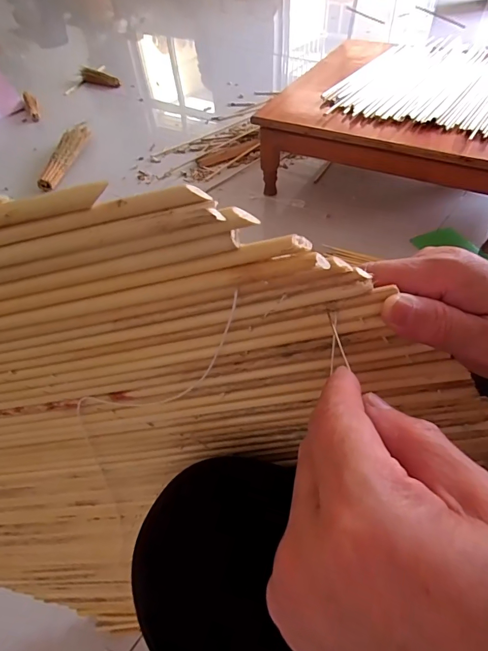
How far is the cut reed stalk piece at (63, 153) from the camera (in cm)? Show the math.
Edges: (85, 123), (41, 191)
Actual span ≈ 28.5 cm
Span in the image = √((85 - 41)² + (191 - 123)²) = 81 px
Focal length ≈ 390 px
Distance from the camera = focal length · actual span / span in the image = 390 · 28.5 / 81 = 137.2 cm
